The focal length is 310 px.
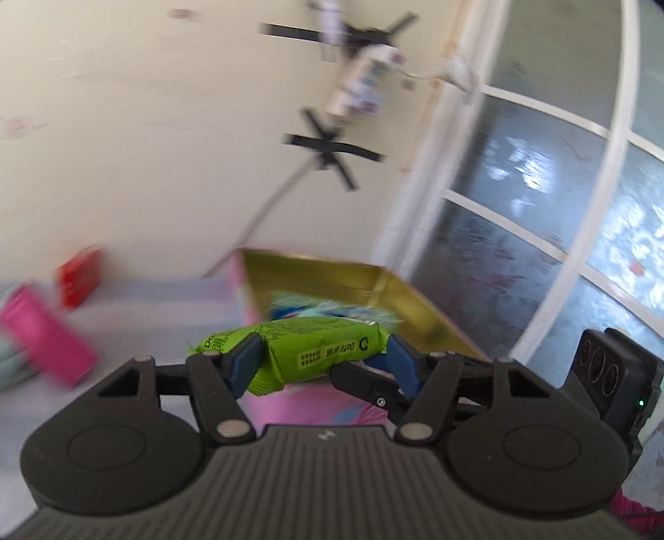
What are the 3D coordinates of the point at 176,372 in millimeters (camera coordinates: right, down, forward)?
(-48, 34, 89)

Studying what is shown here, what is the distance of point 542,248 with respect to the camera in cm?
49.3

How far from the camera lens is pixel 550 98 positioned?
17.46 inches

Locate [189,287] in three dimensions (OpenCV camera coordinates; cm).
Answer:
(-20.4, 3.1, 43.7)

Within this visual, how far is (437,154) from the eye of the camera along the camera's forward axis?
635 mm

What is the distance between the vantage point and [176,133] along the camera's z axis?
0.35 metres

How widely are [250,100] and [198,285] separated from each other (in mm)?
286

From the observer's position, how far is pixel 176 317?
1.189 ft

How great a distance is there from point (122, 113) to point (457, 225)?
65.8 centimetres

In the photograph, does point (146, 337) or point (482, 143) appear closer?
point (146, 337)

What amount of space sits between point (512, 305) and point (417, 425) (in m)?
0.60

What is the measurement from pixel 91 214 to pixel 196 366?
37.6cm

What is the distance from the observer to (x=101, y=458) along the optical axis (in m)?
0.04

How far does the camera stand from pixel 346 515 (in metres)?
0.04

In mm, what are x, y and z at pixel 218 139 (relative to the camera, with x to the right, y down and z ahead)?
(-149, -179, 393)

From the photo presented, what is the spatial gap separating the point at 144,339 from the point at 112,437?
0.994ft

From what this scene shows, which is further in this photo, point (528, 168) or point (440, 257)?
point (440, 257)

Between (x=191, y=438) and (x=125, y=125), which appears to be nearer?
(x=191, y=438)

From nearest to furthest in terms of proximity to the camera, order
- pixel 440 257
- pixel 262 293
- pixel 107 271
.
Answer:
pixel 107 271, pixel 262 293, pixel 440 257

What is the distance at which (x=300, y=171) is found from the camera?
506 mm

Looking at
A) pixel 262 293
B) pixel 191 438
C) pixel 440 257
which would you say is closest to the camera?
pixel 191 438

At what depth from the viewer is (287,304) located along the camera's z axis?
1.330 ft

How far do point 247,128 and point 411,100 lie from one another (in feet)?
1.20
